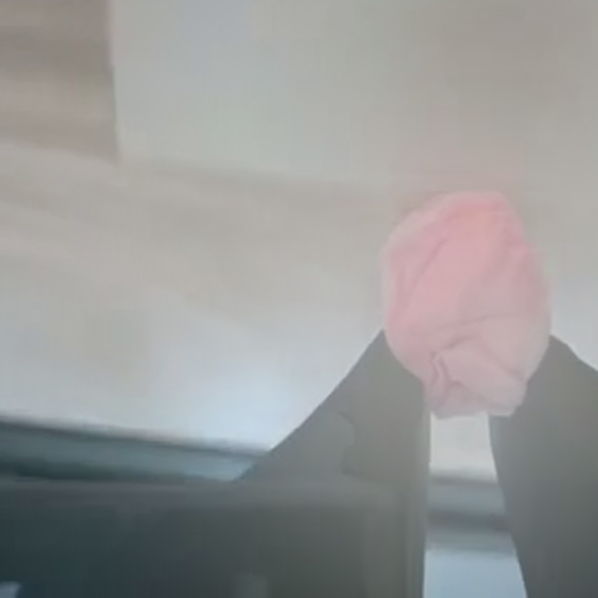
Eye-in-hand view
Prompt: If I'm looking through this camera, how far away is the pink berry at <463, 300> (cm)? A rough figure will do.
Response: 8 cm

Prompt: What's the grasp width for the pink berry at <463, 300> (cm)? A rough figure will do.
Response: 2 cm

